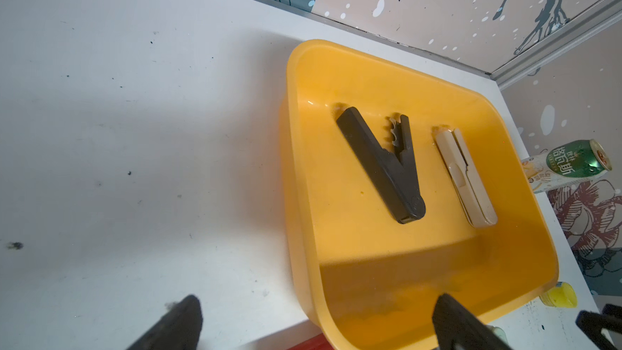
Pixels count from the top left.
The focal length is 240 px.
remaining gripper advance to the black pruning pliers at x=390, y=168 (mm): 175
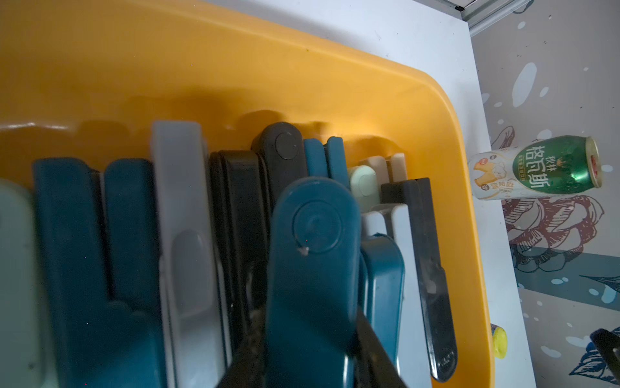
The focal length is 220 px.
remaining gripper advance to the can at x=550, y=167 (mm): 164
